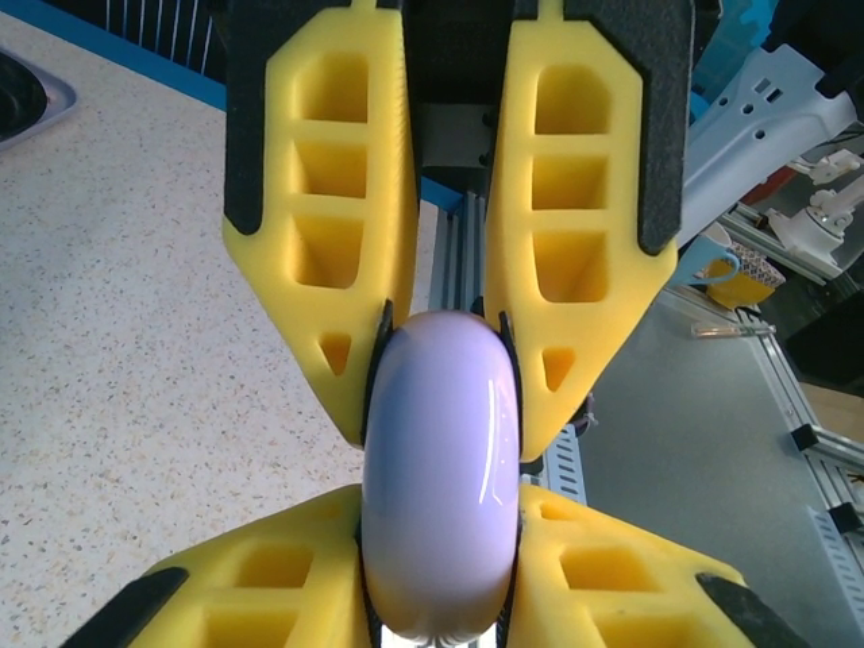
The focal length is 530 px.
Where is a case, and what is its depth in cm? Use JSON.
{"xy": [439, 459], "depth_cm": 6.1}
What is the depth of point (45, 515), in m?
0.294
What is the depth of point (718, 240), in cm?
75.1
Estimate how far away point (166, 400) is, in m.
0.365
